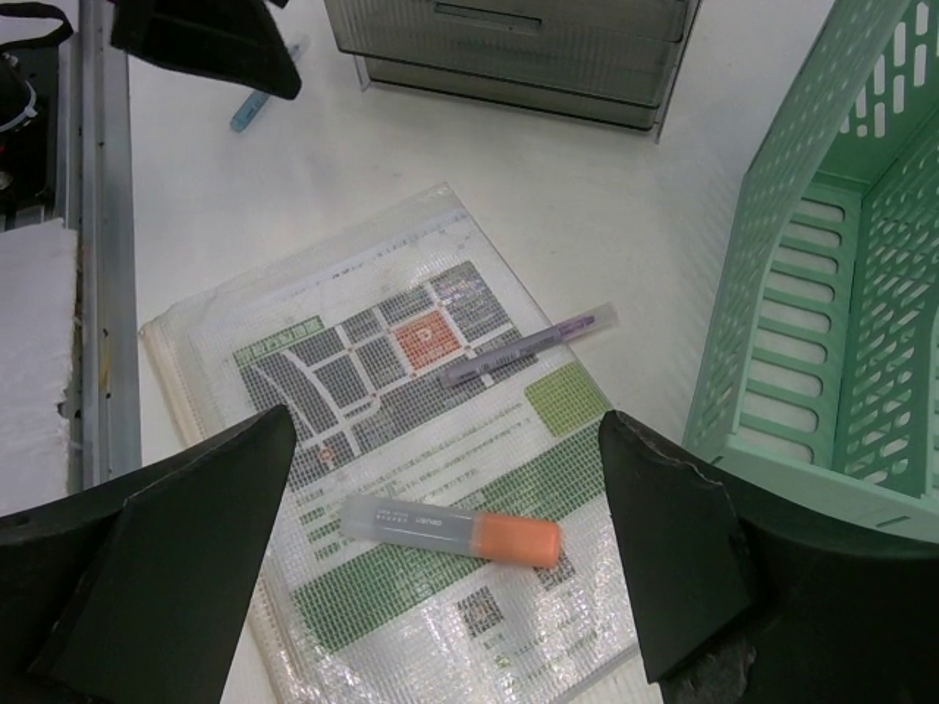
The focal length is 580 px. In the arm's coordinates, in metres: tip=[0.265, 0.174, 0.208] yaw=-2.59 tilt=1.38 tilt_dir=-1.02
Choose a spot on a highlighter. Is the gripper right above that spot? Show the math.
Highlighter: at (446, 528)
Where the gripper would land: (462, 548)
Error right in the picture ≈ -0.009 m
Error up in the picture ≈ 0.010 m
Picture right, in the arm's axes = (cos(yaw), sin(yaw)) = (cos(-2.59), sin(-2.59)) = (-0.852, -0.524)
Picture up, in the arm's axes = (-sin(yaw), cos(yaw)) = (0.524, -0.852)
Move = error right × picture right + error up × picture up = -0.009 × (-0.852, -0.524) + 0.010 × (0.524, -0.852) = (0.013, -0.004) m
Target = tip + move = (0.265, 0.174) + (0.013, -0.004) = (0.278, 0.170) m
Length of the move = √(0.013² + (-0.004)²) = 0.014 m
Lined up (within 0.02 m)? 0.014 < 0.02, so yes
